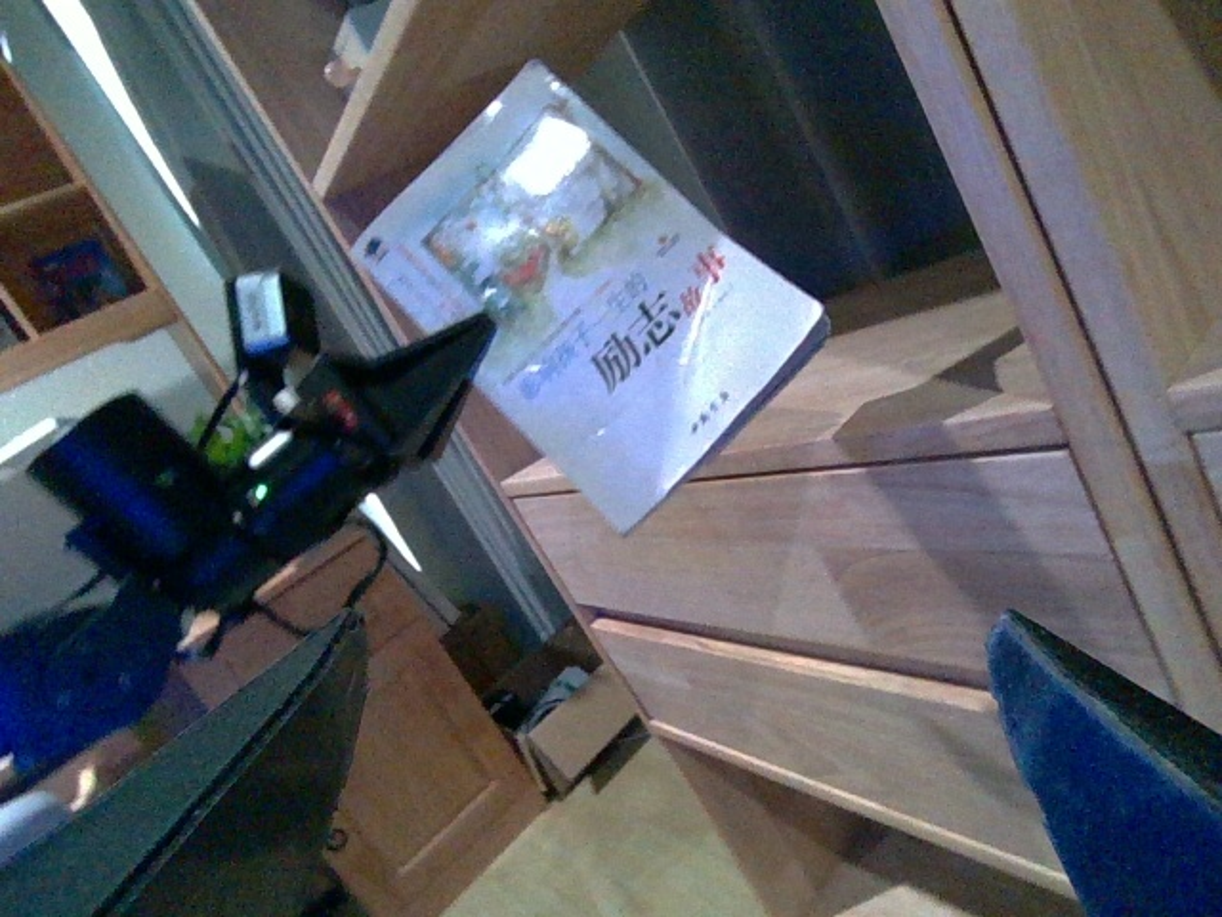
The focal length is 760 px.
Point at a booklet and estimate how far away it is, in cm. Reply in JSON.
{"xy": [646, 335], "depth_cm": 37.3}
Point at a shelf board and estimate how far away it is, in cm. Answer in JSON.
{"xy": [936, 381], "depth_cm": 41.7}
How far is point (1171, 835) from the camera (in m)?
0.072
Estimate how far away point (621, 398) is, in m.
0.373
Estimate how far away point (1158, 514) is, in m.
0.306
